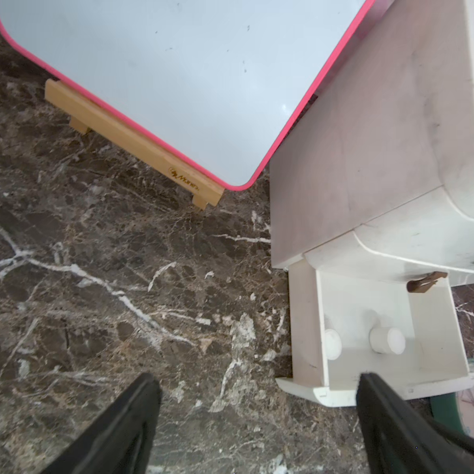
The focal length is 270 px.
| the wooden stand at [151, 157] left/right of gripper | left |
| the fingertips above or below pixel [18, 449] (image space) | above |
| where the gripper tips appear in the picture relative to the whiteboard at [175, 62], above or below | below |
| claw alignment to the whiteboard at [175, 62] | left 8 cm; up 11 cm |
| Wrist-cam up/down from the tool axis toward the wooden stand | up |
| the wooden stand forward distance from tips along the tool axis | 22 cm |
